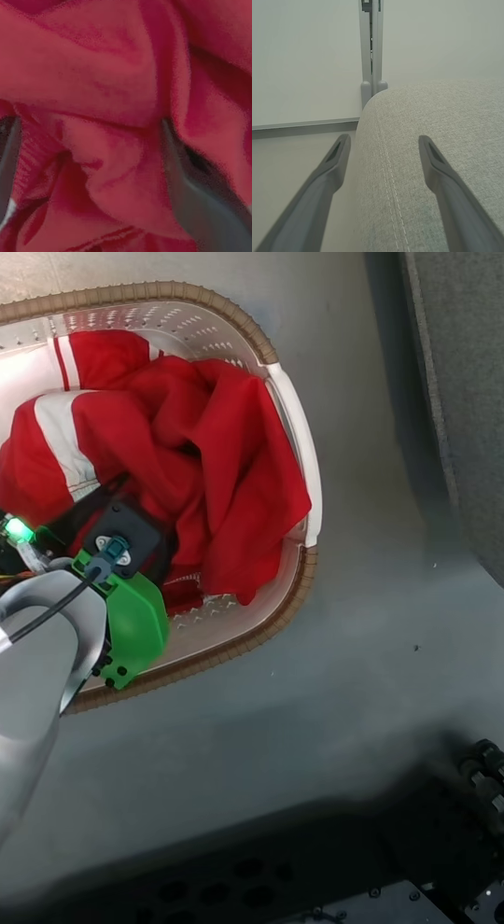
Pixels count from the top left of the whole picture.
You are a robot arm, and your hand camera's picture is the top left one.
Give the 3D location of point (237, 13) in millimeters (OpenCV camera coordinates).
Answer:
(27, -27, 87)

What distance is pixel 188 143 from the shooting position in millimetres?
95

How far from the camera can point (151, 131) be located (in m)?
0.11

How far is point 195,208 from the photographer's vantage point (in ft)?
0.27

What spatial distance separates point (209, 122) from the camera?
9.8 cm

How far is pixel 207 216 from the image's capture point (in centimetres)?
7.8

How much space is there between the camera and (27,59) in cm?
8.4

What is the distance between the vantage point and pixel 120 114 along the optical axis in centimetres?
9.8

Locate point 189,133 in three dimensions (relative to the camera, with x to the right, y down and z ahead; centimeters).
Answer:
(1.7, 0.2, 9.7)

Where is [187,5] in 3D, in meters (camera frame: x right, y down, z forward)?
(0.015, -0.031, 0.090)

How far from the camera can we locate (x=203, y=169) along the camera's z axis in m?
0.09

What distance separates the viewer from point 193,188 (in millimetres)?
82
